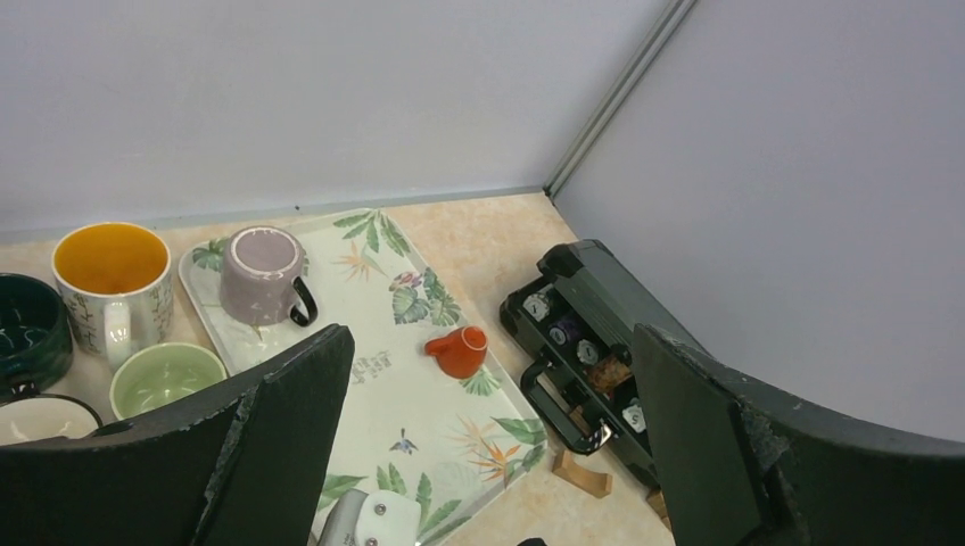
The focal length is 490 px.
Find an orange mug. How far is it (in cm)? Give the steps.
Pixel: (456, 349)
Opposite edges: (438, 364), (487, 342)
Apparent size = sqrt((487 - 438)^2 + (364 - 342)^2) = 54 px
True size: about 7.2 cm
Depth = focal length * true size / apparent size = 490 * 7.2 / 54 = 65.3 cm
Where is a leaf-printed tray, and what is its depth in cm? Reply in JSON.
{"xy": [440, 437], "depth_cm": 59.5}
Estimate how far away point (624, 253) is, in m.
0.986
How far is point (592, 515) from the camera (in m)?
0.622
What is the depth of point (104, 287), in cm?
48.6
